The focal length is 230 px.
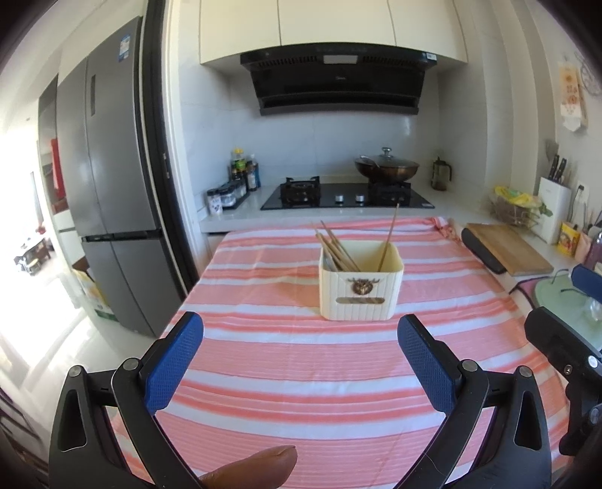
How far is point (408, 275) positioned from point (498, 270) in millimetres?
280

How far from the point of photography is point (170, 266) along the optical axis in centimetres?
95.0

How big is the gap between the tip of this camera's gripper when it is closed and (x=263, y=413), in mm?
274

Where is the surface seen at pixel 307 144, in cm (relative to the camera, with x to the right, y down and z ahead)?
(5.1, -60.4, 125.0)

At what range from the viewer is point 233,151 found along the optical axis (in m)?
1.221

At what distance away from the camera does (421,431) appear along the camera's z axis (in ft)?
0.737

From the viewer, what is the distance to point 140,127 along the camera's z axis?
0.662 m

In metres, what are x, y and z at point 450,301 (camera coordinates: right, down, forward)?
(0.360, 0.125, 0.456)

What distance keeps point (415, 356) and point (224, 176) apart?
1.226 meters

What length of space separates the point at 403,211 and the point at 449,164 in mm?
596

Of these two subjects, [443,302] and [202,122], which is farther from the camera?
[202,122]

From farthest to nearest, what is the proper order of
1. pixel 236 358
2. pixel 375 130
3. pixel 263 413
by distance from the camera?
pixel 375 130
pixel 236 358
pixel 263 413

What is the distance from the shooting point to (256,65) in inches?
31.62

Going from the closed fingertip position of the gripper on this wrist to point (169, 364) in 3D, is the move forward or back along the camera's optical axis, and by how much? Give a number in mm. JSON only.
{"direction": "back", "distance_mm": 57}

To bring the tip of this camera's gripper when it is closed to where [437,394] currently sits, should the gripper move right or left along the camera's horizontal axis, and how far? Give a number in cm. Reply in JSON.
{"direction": "right", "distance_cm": 5.2}

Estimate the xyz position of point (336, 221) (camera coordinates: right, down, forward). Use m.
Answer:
(0.134, -0.099, 0.829)

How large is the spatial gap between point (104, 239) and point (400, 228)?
1.452 m

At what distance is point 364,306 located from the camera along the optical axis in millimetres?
432

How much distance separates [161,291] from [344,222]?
95.3cm

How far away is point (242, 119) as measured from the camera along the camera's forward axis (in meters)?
1.199

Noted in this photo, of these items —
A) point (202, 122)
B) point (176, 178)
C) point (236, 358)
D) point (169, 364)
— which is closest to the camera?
point (169, 364)

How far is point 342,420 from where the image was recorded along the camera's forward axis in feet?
0.887

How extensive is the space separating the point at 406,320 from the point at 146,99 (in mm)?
981

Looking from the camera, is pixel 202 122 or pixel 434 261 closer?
pixel 434 261

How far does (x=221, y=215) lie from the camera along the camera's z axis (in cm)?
94.1

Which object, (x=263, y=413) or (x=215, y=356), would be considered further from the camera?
(x=215, y=356)

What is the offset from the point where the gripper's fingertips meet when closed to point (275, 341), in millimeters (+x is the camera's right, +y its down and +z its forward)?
(-44, 144, 294)
